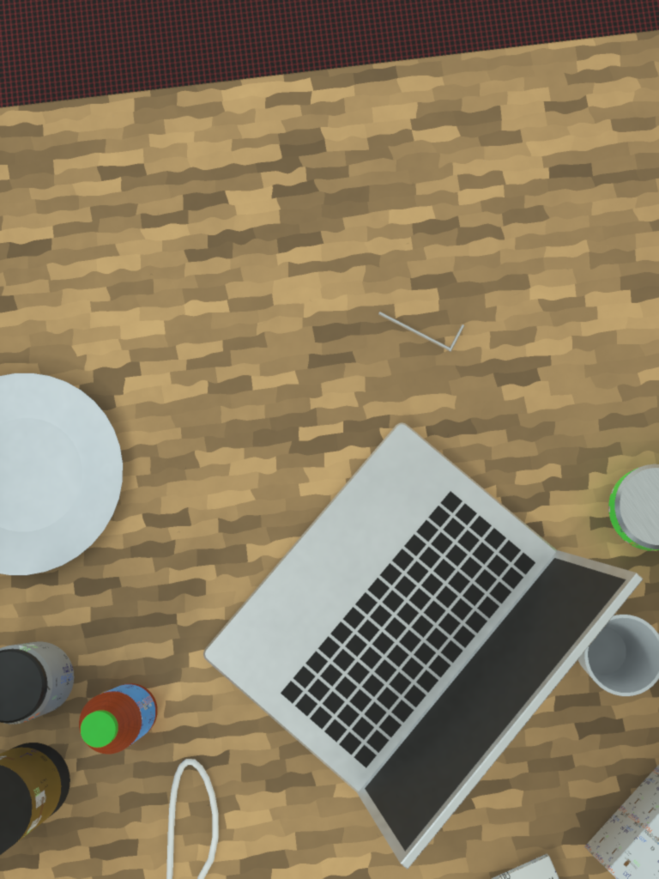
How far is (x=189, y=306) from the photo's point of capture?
1.226 metres

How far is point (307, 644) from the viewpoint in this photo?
1.168m

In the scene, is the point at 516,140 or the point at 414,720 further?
the point at 516,140

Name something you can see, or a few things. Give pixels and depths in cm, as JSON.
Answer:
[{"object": "cup", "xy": [624, 656], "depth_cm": 117.4}, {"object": "laptop", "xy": [414, 634], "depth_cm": 116.8}]

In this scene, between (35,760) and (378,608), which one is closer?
(35,760)

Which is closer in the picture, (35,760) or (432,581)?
(35,760)

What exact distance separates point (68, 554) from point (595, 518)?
0.533m

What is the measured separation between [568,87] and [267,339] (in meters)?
0.422

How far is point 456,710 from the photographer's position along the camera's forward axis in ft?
3.591

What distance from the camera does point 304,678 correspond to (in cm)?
116.2

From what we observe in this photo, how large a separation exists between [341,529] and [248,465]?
0.116 metres

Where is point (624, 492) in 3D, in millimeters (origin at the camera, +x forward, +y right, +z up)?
(1165, 292, -52)

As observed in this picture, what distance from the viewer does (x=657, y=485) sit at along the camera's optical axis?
116.6 cm

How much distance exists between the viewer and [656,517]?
3.811 ft

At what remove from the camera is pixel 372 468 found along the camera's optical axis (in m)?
1.191

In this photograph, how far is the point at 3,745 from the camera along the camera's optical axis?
116.7 centimetres

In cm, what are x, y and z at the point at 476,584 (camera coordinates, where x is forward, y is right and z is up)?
(117.6, 14.7, -14.5)

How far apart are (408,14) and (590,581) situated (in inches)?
53.33
